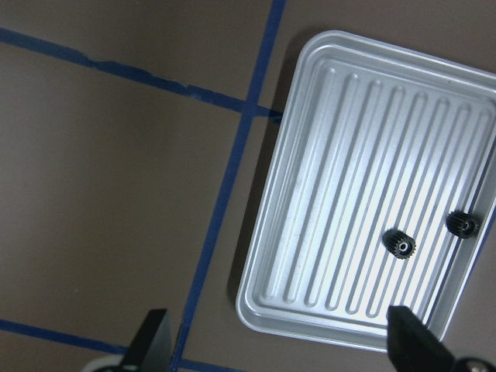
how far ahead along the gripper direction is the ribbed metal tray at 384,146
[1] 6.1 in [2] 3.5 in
[1]

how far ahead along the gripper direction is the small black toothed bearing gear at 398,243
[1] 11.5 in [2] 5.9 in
[2]

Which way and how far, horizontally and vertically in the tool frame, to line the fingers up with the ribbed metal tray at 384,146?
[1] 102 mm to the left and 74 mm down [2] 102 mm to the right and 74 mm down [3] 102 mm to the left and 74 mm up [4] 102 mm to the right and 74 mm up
[4]

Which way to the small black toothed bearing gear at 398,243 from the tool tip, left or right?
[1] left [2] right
[2]

